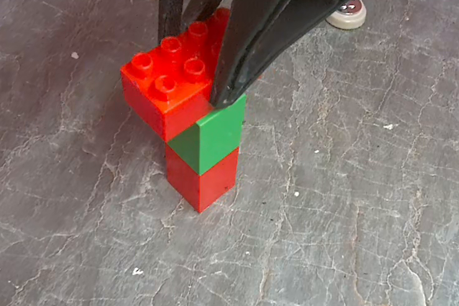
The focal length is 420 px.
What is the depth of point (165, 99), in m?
0.18
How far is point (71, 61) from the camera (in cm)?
32.5
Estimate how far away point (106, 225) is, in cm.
25.9
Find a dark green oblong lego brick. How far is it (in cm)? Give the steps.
Position in the image: (211, 139)
Edges: (183, 159), (244, 115)
Size in the image = sqrt((244 - 183)**2 + (159 - 115)**2) = 75 px
Real size ~ 4.0 cm
Depth = focal length * real size / size in the image = 420 * 4.0 / 75 = 22.4 cm
